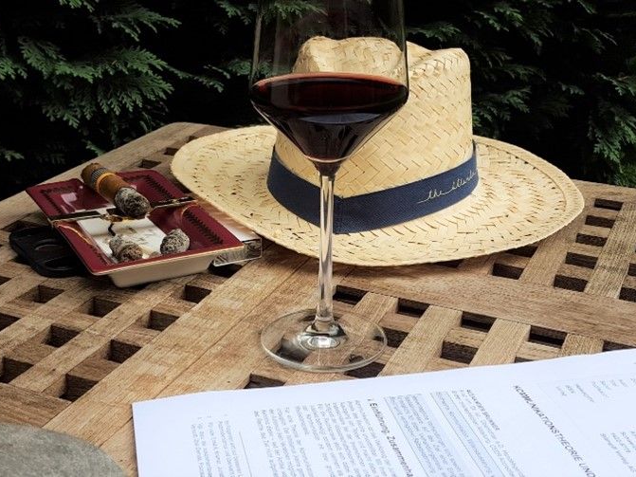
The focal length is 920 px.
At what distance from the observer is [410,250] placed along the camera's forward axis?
1.05 m

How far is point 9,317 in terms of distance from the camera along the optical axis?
897mm

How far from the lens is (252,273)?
3.30 ft

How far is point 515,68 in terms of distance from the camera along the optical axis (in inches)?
93.3

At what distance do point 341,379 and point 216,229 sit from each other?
303mm

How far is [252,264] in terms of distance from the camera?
3.38ft

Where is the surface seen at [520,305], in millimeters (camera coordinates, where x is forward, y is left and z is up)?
(942, -208, -69)

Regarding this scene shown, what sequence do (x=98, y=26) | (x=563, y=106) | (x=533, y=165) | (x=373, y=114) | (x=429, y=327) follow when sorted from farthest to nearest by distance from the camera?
(x=563, y=106), (x=98, y=26), (x=533, y=165), (x=429, y=327), (x=373, y=114)

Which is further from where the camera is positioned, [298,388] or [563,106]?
[563,106]

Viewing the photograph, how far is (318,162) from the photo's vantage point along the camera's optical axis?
80cm

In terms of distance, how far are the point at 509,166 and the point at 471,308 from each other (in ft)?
1.54

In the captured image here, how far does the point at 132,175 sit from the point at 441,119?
406 millimetres

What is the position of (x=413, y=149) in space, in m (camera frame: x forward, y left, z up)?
(1.14, -0.12, 0.11)

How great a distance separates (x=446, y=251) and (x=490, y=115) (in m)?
1.44

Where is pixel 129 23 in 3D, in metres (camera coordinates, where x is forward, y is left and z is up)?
(2.14, 0.44, 0.50)

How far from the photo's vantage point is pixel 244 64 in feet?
7.34

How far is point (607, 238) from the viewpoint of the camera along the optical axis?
114cm

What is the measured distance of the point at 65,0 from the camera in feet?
6.28

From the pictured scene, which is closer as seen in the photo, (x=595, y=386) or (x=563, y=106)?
(x=595, y=386)

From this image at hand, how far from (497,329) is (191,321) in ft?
0.97

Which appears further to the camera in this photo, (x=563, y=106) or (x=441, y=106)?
(x=563, y=106)

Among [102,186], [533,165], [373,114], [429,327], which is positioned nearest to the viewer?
[373,114]

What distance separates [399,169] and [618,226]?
0.30m
